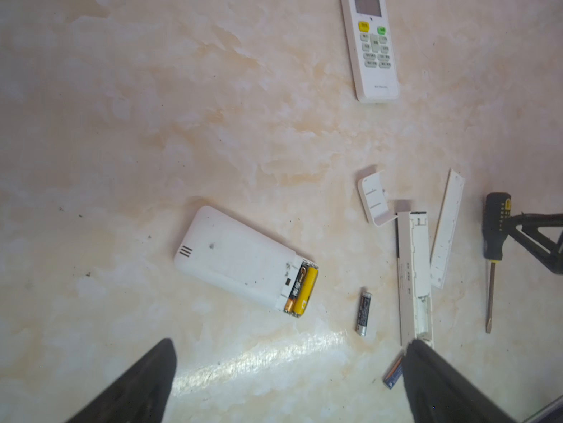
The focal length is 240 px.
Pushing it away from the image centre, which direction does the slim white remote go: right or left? right
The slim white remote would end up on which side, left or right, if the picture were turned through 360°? right
